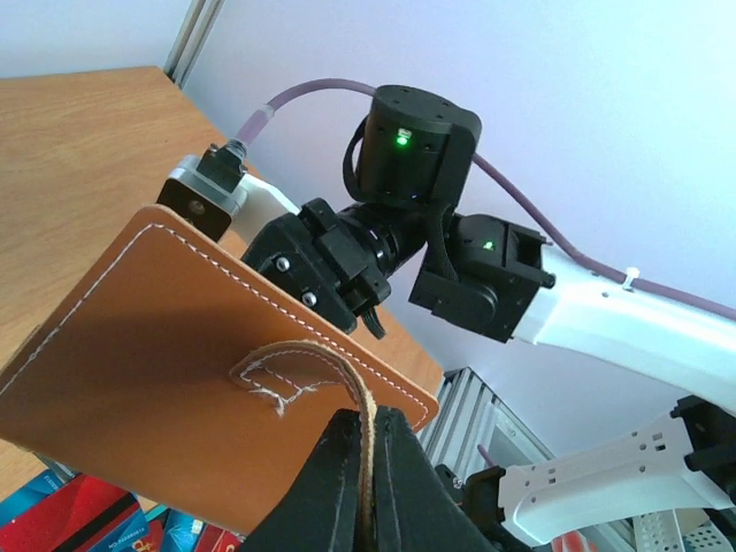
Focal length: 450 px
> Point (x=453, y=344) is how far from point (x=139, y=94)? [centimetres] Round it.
65
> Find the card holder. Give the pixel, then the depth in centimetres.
(x=174, y=344), 12 cm
